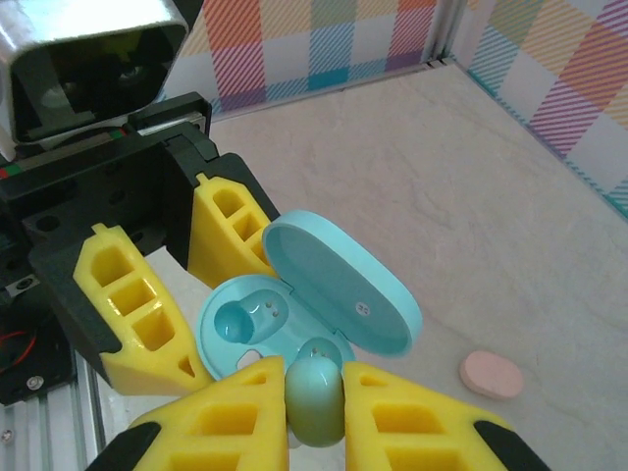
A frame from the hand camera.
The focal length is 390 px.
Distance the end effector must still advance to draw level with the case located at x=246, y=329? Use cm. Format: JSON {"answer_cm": 3.6}
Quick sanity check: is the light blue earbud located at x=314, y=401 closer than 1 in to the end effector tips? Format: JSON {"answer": true}
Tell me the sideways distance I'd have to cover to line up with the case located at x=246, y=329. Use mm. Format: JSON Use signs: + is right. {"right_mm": -23}
